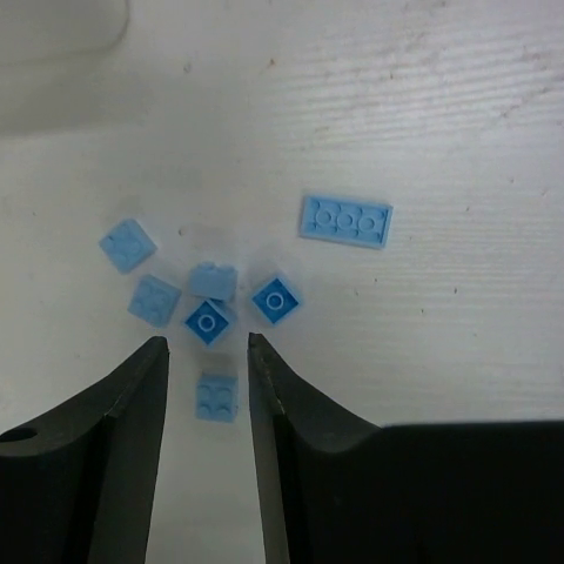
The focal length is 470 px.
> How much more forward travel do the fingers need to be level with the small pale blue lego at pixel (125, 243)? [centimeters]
5 centimetres along the approach axis.
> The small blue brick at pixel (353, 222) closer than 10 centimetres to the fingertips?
yes
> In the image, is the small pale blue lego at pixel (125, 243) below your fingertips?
No.
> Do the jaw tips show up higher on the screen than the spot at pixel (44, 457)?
Yes.
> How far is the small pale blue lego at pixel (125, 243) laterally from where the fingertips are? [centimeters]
Should be 3 centimetres to the left.
